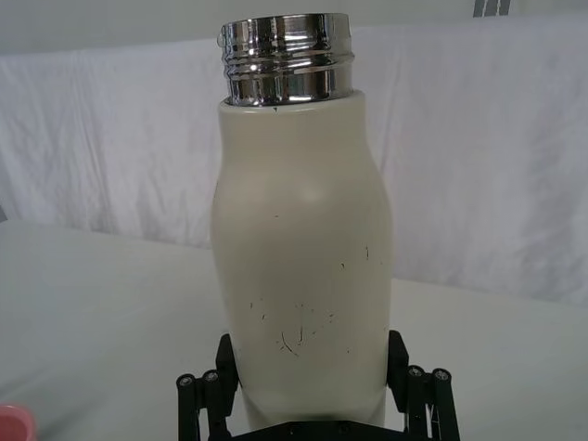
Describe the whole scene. A cream-coloured bottle with a shiny metal threaded neck and some dark scuff marks stands upright between two black gripper fingers. Behind it are a pale surface and a hanging white cloth. Part of a pink object shows at the lower left edge.
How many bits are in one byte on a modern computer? Eight bits
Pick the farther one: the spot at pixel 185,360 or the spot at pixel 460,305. The spot at pixel 460,305
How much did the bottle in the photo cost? Can't tell from the photo.
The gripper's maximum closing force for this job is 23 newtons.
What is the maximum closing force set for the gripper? The maximum closing force is 23 newtons.
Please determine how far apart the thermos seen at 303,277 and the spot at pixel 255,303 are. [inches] 0.8 inches
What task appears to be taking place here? A gripper seems to be grasping or handling a bottle.
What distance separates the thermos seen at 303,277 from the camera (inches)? 4.6 inches
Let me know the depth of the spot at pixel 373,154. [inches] 19.1 inches
